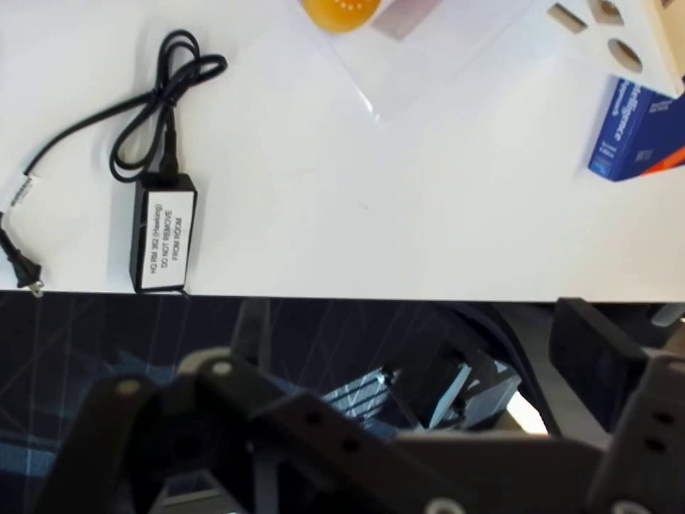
Q1. Would you say the point at <216, 457> sits under 3 inches away from the camera? Yes or no?
A1. no

Q2. Would you say the point at <283, 400> sits under 2 inches away from the camera? Yes or no?
A2. no

Q3. Would you say the point at <178, 146> sits under 40 inches away from the camera? Yes or no?
A3. yes

Q4. Would you say the point at <163, 129> sits under 7.3 inches away from the camera? Yes or no?
A4. no

Q5. Would you say the point at <599, 159> sits under 20 inches away from the camera? Yes or no?
A5. no

